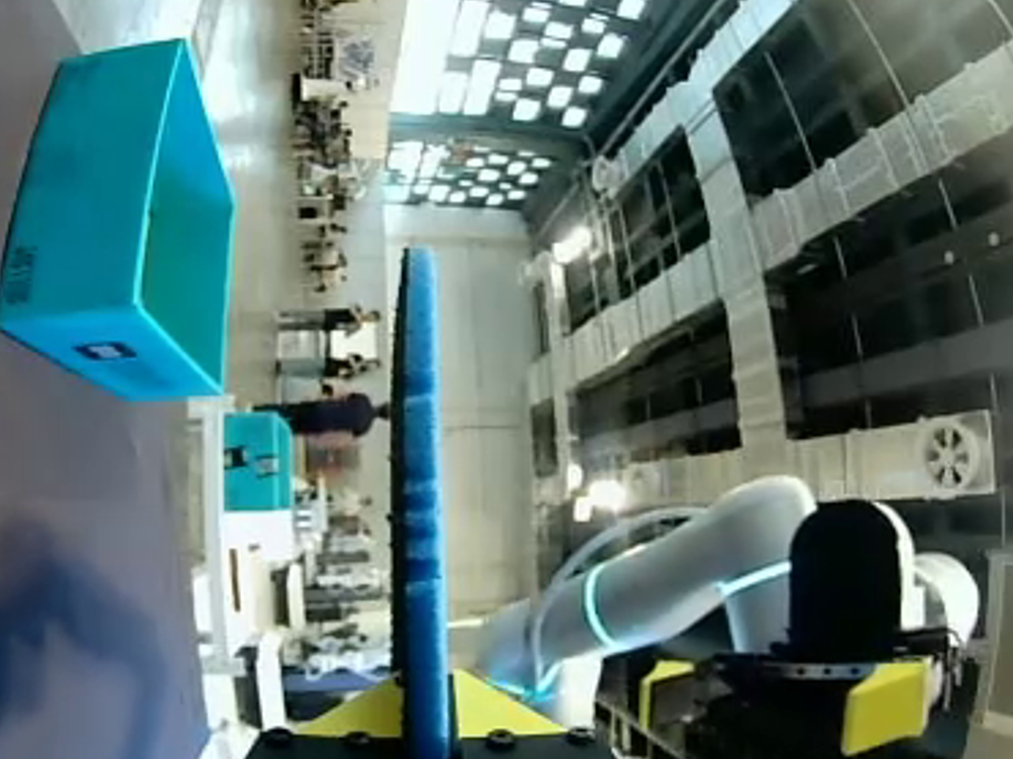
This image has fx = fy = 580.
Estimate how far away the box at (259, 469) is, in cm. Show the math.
Physical span: about 27.4 cm
Endpoints: (259, 413), (259, 509)
Span in the image = 509 - 413 = 96 px
Depth = focal length * physical span / span in the image = 580 * 27.4 / 96 = 165.5 cm
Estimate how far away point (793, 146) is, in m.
4.09
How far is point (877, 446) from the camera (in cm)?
347.6
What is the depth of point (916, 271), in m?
3.17
